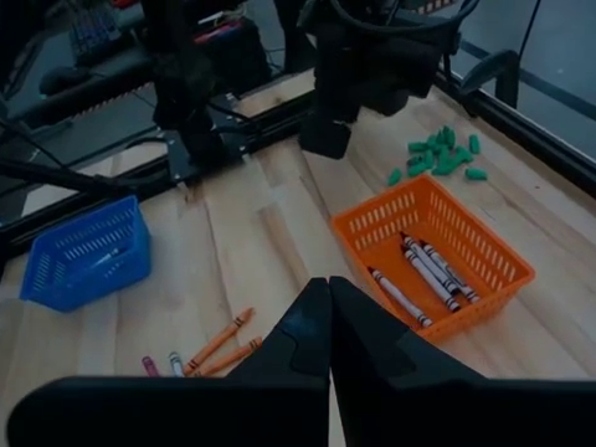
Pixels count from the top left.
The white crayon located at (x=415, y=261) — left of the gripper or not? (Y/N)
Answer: N
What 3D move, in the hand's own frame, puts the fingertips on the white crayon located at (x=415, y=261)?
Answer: 11.9 cm right, 11.9 cm down, 26.9 cm forward
